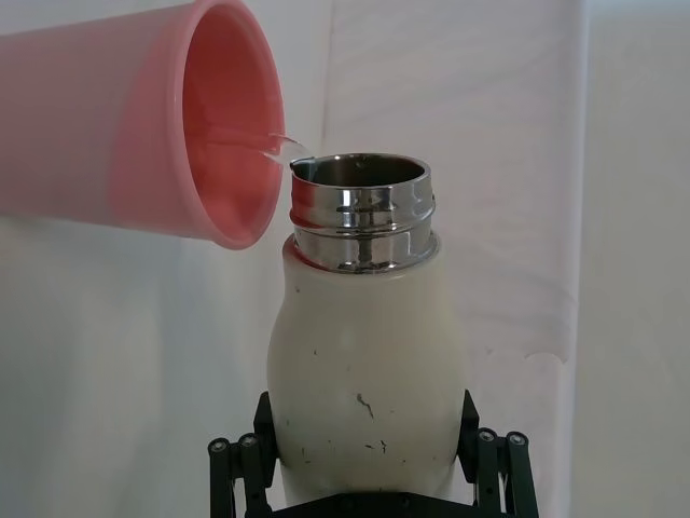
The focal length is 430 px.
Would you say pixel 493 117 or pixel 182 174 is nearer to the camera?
pixel 182 174

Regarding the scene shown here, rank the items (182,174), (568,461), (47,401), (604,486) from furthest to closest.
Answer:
(604,486) → (568,461) → (47,401) → (182,174)

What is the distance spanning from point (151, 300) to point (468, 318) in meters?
0.337

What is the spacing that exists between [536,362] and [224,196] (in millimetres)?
400

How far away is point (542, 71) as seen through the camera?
453 mm

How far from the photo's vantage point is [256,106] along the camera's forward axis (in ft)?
0.462

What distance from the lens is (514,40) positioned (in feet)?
1.510

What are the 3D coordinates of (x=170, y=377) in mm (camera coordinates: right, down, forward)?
(-96, 60, 228)

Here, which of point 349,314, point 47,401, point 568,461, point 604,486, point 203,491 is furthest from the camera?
point 604,486

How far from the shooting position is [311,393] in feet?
0.437

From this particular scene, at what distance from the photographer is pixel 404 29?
48.7cm

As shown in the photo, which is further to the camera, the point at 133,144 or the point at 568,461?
the point at 568,461

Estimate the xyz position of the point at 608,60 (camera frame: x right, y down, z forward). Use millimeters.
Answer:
(328, -259, 531)

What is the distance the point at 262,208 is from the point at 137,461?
0.150 meters

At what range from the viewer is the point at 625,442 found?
50.5cm

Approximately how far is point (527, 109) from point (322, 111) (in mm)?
227

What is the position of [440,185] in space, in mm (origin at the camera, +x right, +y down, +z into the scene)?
(102, -90, 470)

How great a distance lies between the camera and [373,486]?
0.138m

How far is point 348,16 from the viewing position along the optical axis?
1.651 feet

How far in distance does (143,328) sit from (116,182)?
125 millimetres

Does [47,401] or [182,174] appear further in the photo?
[47,401]

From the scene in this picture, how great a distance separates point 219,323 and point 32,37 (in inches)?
7.88

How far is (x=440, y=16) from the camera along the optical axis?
0.479 m
